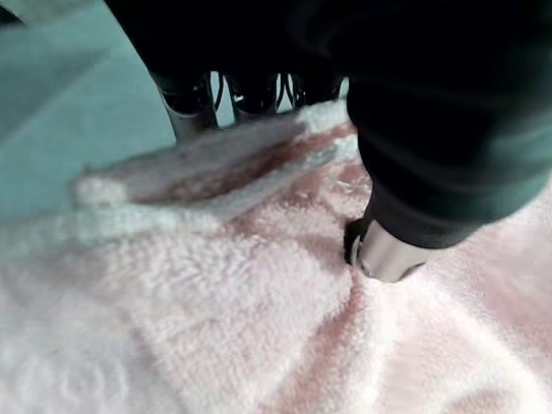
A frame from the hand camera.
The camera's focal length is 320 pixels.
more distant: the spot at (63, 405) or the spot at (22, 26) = The spot at (22, 26)
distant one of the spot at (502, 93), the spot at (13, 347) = The spot at (13, 347)
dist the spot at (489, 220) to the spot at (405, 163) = 23 mm
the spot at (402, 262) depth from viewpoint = 89 mm
